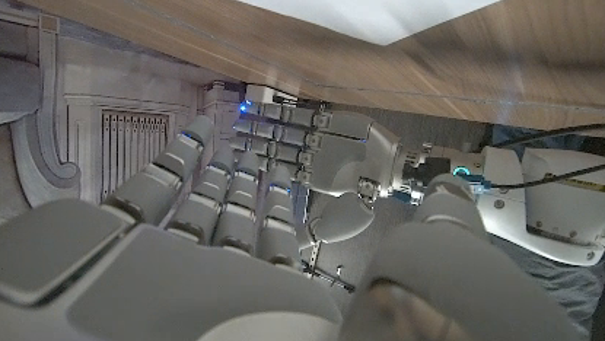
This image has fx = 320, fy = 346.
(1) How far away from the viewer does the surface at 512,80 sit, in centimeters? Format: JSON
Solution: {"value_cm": 36.4}
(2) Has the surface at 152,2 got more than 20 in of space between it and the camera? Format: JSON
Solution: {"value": false}
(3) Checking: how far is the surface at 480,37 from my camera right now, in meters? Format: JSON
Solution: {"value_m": 0.271}
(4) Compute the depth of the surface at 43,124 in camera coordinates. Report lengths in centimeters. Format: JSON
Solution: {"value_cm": 54.7}
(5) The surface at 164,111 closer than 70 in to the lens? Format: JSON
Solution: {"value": true}
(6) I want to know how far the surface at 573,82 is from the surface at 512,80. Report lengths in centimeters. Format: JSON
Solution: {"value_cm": 5.2}
